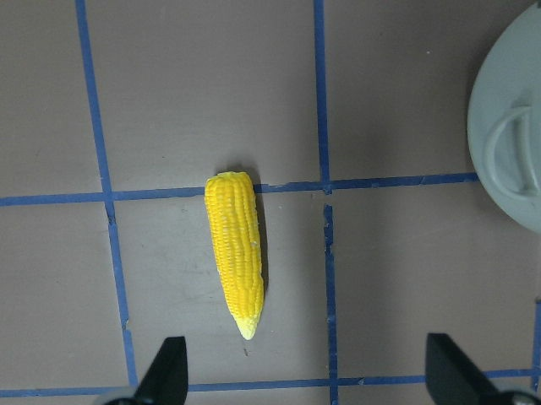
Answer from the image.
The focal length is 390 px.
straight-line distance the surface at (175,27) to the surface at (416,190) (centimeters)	30.3
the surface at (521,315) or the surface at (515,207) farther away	surface at (521,315)
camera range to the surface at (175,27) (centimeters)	39.6
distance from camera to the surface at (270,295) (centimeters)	44.9
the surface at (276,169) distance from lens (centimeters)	42.1
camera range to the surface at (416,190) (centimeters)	42.3
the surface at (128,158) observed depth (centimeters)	42.1
